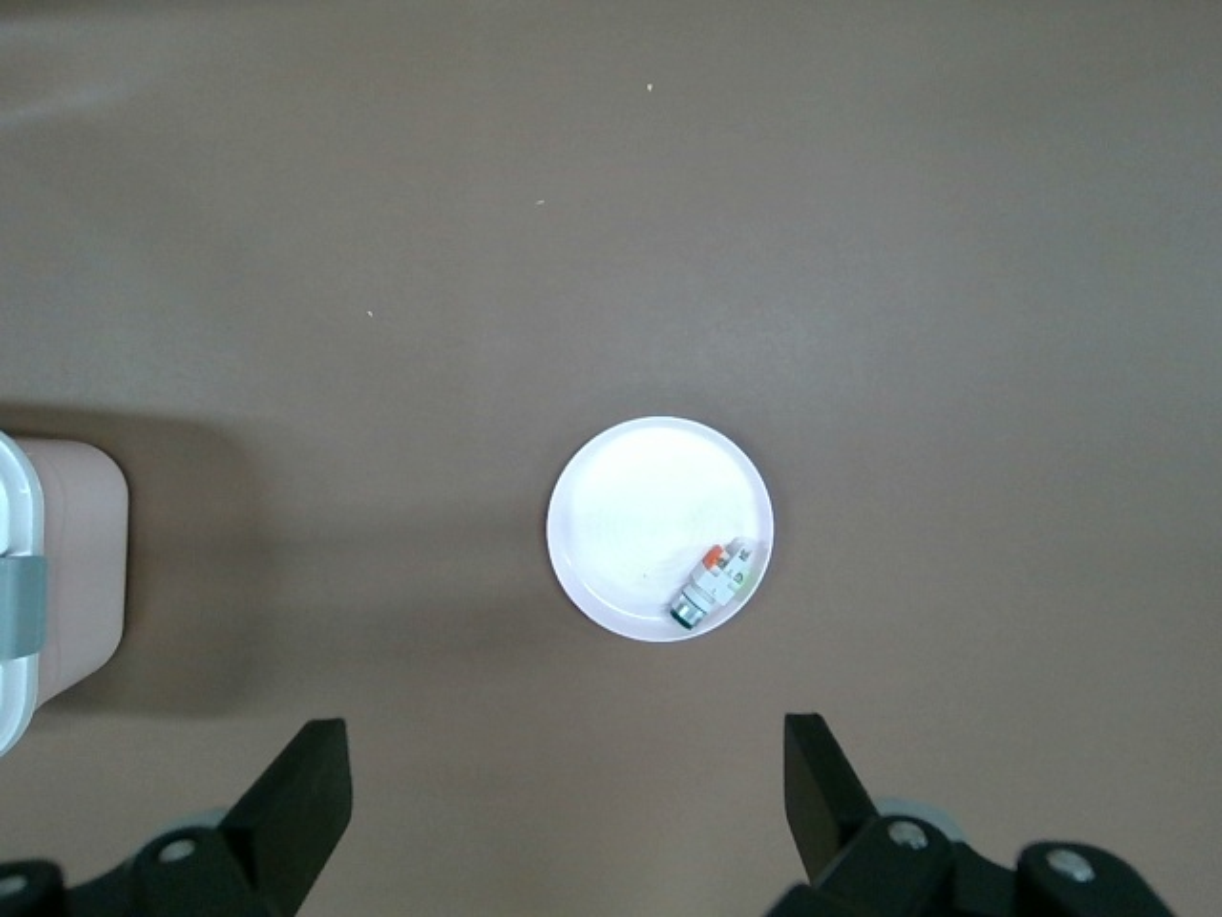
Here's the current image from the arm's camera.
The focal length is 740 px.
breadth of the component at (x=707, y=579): 0.04 m
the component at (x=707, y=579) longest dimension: 0.09 m
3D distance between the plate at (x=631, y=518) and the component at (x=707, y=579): 0.08 m
